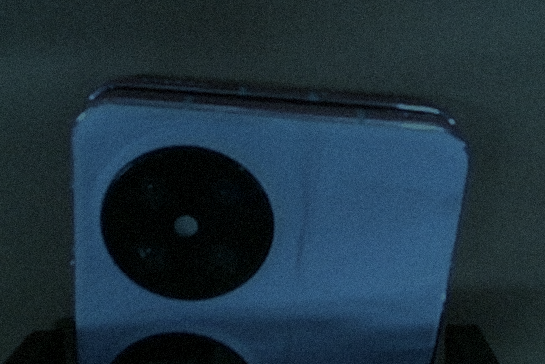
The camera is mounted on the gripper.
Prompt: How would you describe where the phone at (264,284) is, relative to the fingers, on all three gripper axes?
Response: The fingertips need to go 4 mm to the right, 29 mm up and 36 mm back.

